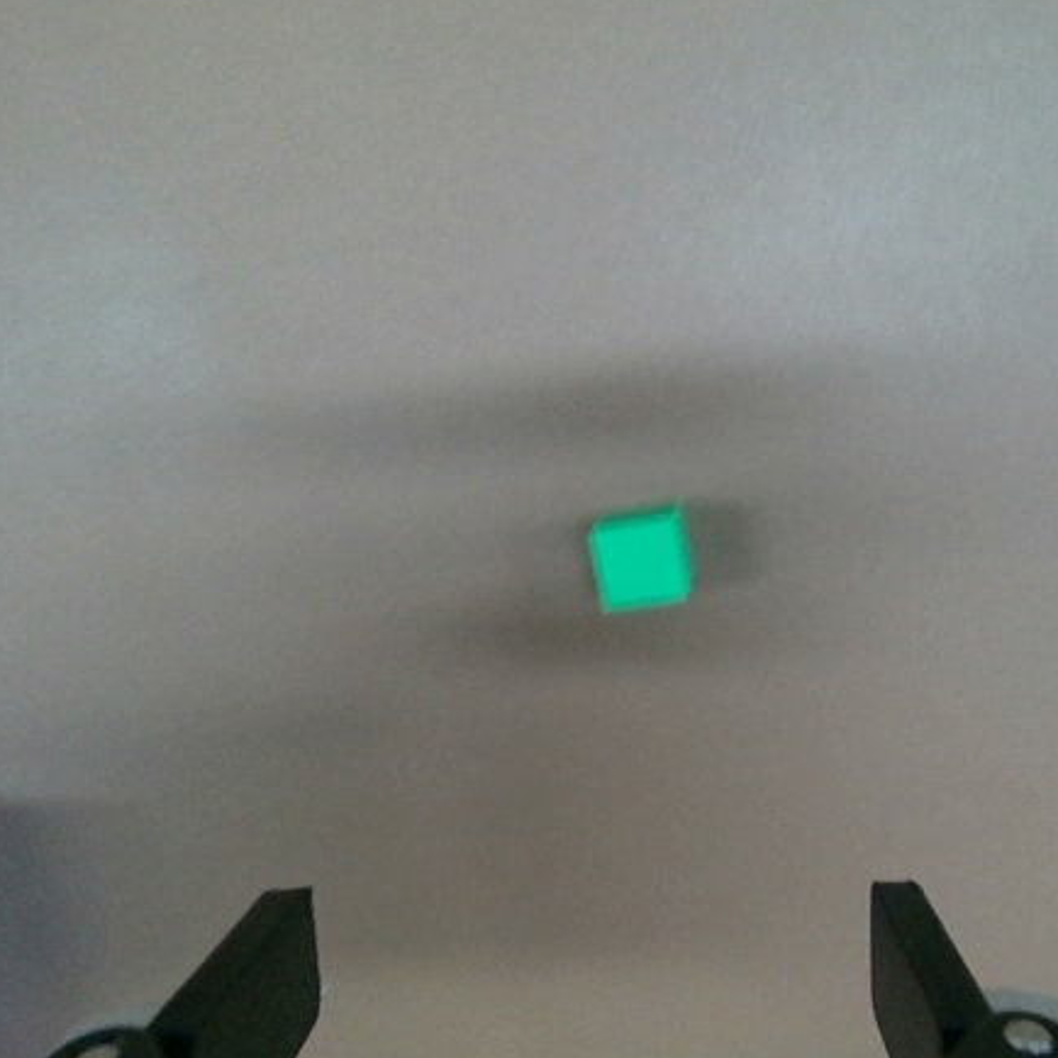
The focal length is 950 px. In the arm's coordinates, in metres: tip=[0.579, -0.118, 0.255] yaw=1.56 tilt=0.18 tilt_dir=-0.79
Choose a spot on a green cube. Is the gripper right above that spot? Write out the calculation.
Green cube: pixel (642, 559)
Where the gripper would land: (699, 552)
Offset right in the picture ≈ -0.022 m
Offset up in the picture ≈ 0.002 m
Picture right, in the arm's axes = (cos(yaw), sin(yaw)) = (cos(1.56), sin(1.56)) = (0.011, 1.000)
Picture up, in the arm's axes = (-sin(yaw), cos(yaw)) = (-1.000, 0.011)
Move = offset right × picture right + offset up × picture up = -0.022 × (0.011, 1.000) + 0.002 × (-1.000, 0.011) = (-0.002, -0.022) m
Target = tip + move = (0.579, -0.118) + (-0.002, -0.022) = (0.577, -0.140) m
Length of the move = √((-0.002)² + (-0.022)²) = 0.022 m
Lined up (within 0.02 m)? 0.022 ≥ 0.02, so no
